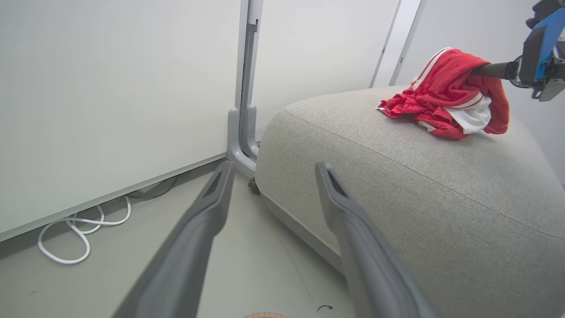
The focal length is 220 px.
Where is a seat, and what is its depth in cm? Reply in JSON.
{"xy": [461, 199], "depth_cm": 28.1}
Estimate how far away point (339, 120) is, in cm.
42.0
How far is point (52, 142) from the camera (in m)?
0.394
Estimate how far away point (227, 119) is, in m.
0.704
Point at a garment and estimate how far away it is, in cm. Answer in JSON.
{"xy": [453, 100], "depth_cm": 36.0}
